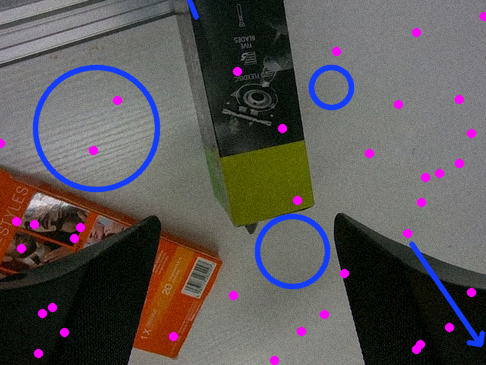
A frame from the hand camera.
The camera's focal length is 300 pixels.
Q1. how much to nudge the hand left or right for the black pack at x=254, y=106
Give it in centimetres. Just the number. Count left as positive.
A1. -0.6

